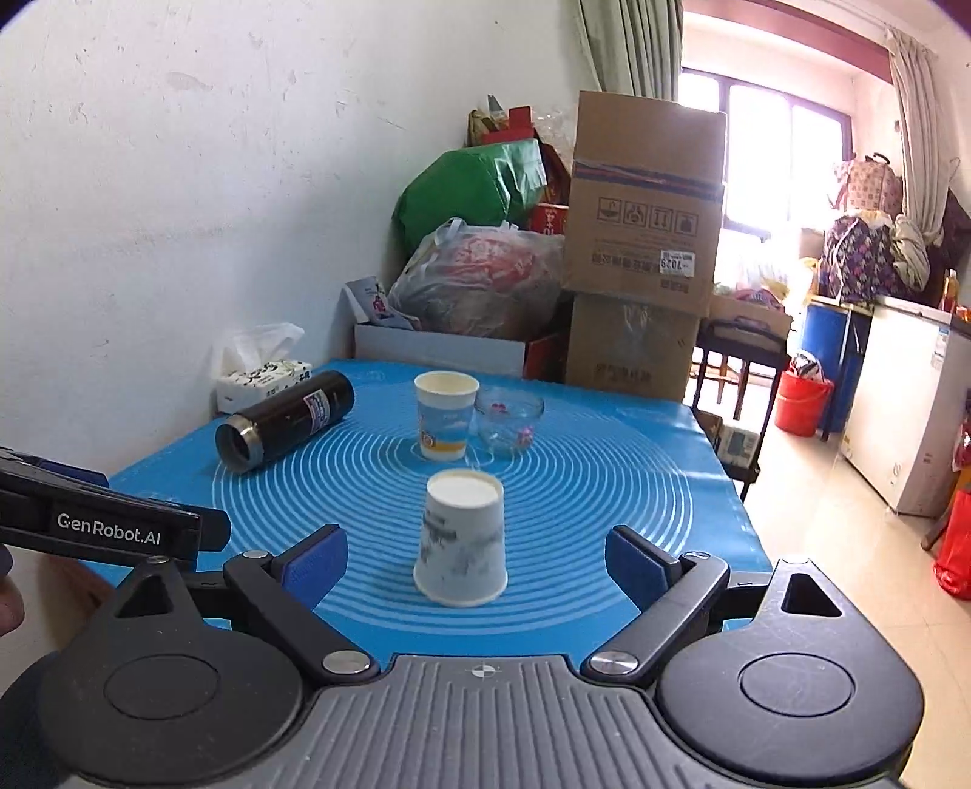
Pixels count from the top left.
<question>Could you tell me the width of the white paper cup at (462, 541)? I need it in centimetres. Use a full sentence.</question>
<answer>The real-world width of the white paper cup at (462, 541) is close to 5.7 centimetres.</answer>
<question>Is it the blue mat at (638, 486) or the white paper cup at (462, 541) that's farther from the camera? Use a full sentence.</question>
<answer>Of the pair the blue mat at (638, 486) and the white paper cup at (462, 541), the one farther out is the blue mat.</answer>
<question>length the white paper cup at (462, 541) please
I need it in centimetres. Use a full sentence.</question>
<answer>Along its longest axis, the white paper cup at (462, 541) measures 9.8 centimetres.</answer>
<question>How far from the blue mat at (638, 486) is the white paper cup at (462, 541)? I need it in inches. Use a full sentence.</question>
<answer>The real-world distance between the white paper cup at (462, 541) and the blue mat at (638, 486) is approximately 10.6 inches.</answer>
